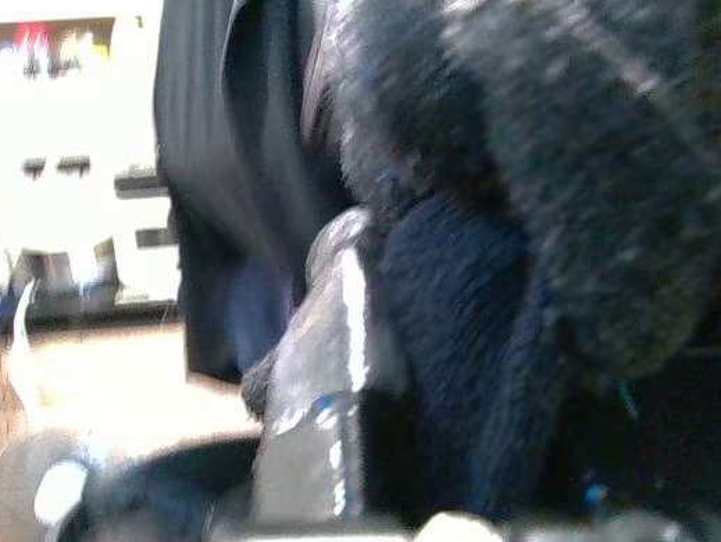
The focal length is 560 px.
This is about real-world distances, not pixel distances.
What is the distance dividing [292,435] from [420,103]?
0.120 feet

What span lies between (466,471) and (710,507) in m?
0.027

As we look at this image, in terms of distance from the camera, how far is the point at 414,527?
5.7cm

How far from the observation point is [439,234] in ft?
0.198

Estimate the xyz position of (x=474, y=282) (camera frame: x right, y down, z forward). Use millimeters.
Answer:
(12, 1, 58)

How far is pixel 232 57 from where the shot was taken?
34.3cm

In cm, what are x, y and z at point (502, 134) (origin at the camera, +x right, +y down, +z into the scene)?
(1.4, -1.4, 5.5)

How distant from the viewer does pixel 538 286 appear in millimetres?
56

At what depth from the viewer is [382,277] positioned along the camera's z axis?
64 millimetres

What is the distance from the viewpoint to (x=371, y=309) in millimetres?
61

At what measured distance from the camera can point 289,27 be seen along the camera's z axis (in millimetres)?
328

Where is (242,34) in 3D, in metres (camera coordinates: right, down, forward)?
(-0.072, -0.145, 0.339)

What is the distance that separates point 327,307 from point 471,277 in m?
0.017

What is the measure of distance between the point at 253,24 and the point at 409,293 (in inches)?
12.66

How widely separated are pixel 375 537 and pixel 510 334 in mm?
23

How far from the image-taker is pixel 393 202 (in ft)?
0.212

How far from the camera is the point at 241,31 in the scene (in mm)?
339
